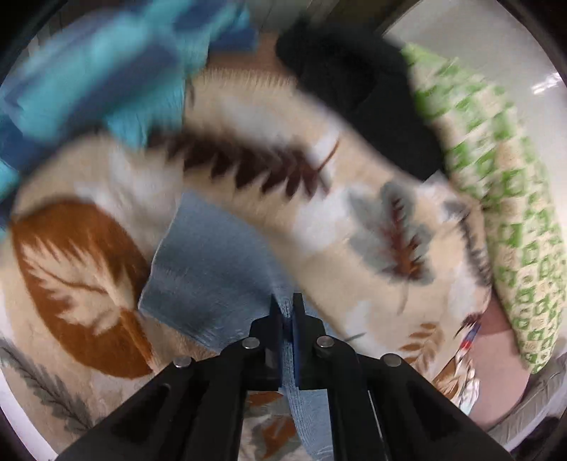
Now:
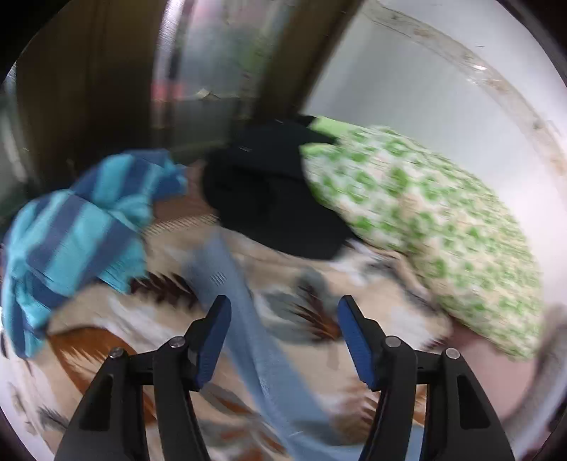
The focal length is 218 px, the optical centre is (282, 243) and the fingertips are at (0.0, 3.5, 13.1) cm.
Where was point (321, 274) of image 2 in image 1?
[410, 193]
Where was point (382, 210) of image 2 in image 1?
[484, 148]
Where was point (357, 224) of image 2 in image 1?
[455, 152]
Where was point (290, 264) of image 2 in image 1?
[383, 167]
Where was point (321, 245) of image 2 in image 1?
[417, 159]
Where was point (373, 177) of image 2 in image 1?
[484, 110]
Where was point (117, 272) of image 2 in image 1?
[136, 115]
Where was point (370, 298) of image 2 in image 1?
[443, 242]
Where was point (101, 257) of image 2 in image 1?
[118, 85]
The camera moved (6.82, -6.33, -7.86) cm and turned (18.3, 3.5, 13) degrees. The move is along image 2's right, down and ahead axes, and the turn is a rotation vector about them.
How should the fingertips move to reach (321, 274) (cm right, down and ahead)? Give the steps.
Same point in image 1: (410, 193)
Lens distortion: too large to triangulate
Estimated depth ≈ 31.6 cm
Right of the camera = (x − centre x) × depth ÷ focal length = (321 − 282) × 31.6 ÷ 218 = 5.7 cm
Down from the camera = (y − centre y) × depth ÷ focal length = (274 − 243) × 31.6 ÷ 218 = 4.5 cm
Offset = (right, down, depth) − fingertips = (5.7, 4.5, 31.6) − (0.0, 3.5, 13.1) = (5.7, 1.0, 18.5) cm
Between the fingers? no
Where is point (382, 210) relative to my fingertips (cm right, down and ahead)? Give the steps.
Same point in image 1: (484, 148)
Lens distortion: too large to triangulate
Estimated depth ≈ 29.2 cm
Right of the camera ≈ 14.5 cm
Down from the camera ≈ -4.8 cm
Offset = (right, down, depth) − fingertips = (14.5, -4.8, 29.2) − (0.0, 3.5, 13.1) = (14.5, -8.3, 16.1) cm
Between the fingers? no
